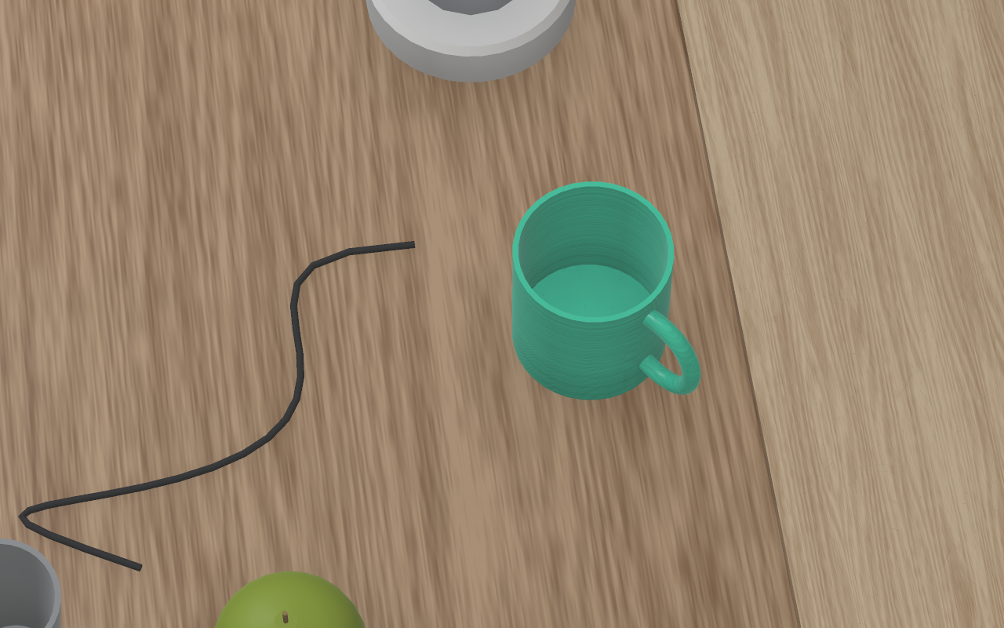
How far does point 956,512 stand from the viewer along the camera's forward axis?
270.1cm

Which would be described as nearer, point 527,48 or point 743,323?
point 527,48

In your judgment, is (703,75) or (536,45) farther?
(703,75)

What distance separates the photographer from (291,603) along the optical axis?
1.722m

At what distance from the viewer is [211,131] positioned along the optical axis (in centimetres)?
193.6

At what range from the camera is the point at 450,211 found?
6.272 ft

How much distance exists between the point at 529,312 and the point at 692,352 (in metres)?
0.088

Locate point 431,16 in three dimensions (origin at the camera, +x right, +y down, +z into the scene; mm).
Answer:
(-39, -166, 1931)

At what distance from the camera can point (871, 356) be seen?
2766 mm

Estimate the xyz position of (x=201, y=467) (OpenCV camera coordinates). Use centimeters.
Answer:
(-15.9, 8.1, 183.3)

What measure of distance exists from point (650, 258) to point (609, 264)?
0.043 m

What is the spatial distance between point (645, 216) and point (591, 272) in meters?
0.079

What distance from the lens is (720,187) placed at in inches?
111.82

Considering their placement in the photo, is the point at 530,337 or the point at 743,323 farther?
the point at 743,323

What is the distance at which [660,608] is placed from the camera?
1.799 m

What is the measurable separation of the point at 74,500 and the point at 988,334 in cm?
113.8

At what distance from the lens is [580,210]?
183.8 centimetres

